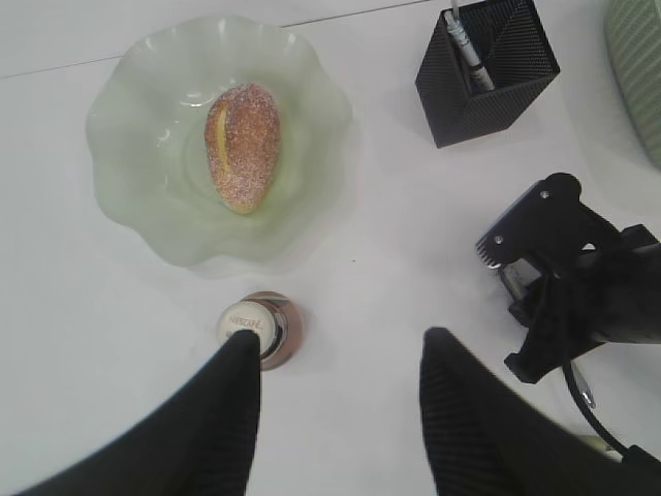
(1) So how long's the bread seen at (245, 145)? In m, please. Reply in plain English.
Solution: In the real world, the longest dimension of the bread seen at (245, 145) is about 0.11 m.
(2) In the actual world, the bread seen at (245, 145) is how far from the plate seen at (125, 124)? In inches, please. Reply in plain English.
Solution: The bread seen at (245, 145) and the plate seen at (125, 124) are 5 in apart.
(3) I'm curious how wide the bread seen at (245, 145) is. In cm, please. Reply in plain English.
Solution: The width of the bread seen at (245, 145) is 6 cm.
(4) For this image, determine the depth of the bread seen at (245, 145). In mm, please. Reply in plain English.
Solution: The bread seen at (245, 145) appears at a camera distance of 410 mm.
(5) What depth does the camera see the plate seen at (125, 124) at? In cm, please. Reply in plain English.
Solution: In camera coordinates, the plate seen at (125, 124) has a depth of 44 cm.
